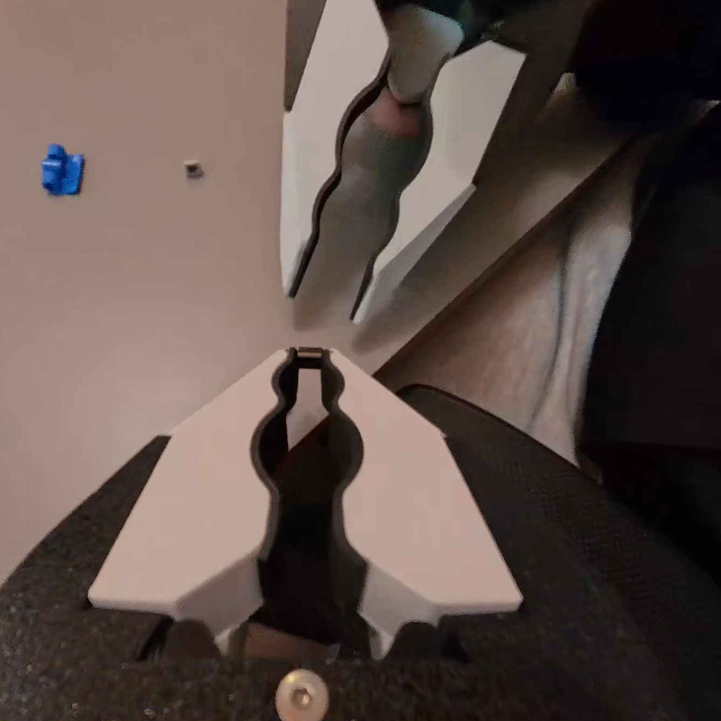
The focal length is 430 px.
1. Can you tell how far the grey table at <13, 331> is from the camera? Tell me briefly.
I'd say 16.8 centimetres.
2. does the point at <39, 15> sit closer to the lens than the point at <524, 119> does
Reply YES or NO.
NO
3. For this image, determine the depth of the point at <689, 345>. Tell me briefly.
I'd say 24.6 centimetres.
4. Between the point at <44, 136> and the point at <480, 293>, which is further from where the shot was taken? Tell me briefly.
The point at <480, 293>.
